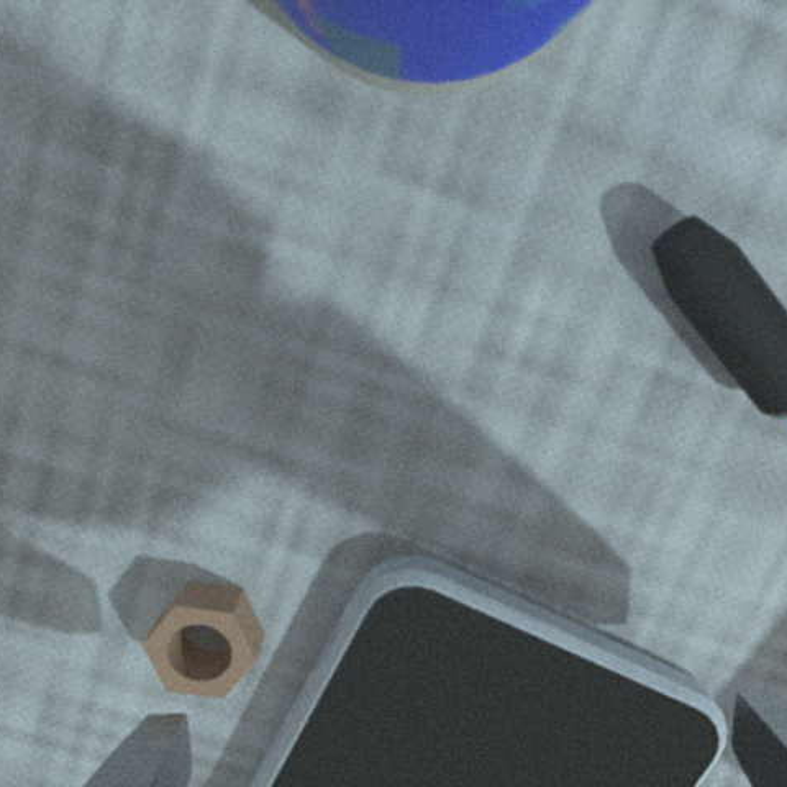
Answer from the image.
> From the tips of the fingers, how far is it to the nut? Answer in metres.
0.047 m
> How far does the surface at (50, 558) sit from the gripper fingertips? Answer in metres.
0.074 m
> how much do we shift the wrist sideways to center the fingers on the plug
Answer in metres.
0.040 m right
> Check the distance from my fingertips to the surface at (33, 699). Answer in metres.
0.078 m
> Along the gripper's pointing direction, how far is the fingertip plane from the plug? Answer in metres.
0.006 m
